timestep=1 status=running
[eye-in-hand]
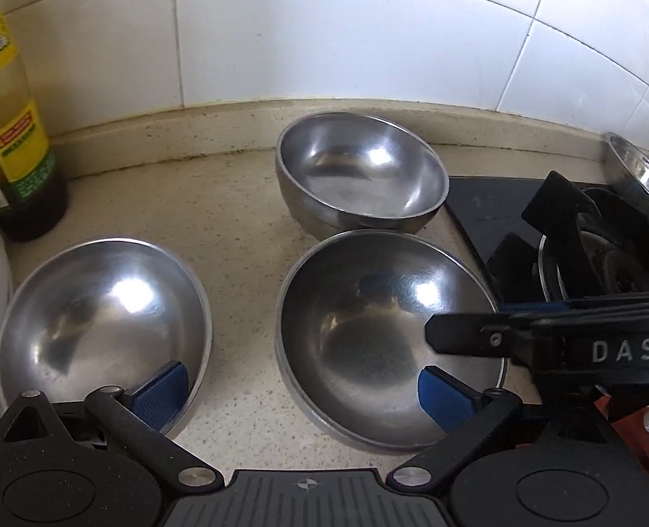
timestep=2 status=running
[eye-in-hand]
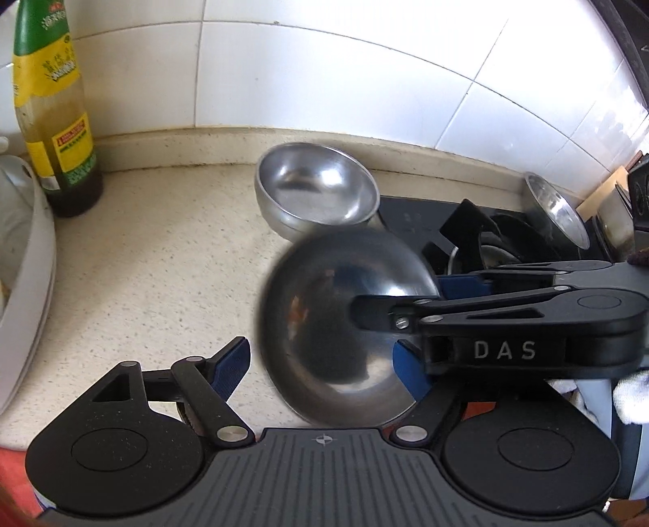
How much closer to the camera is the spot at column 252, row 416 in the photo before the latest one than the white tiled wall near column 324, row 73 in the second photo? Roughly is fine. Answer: 8 cm
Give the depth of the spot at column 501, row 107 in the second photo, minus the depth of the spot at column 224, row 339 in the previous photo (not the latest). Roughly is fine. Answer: 13 cm
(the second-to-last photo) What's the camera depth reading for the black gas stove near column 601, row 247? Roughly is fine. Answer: 27 cm
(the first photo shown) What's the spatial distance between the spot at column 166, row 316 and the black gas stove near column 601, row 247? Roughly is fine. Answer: 36 cm
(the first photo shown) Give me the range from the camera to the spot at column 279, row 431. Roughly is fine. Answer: 17 cm
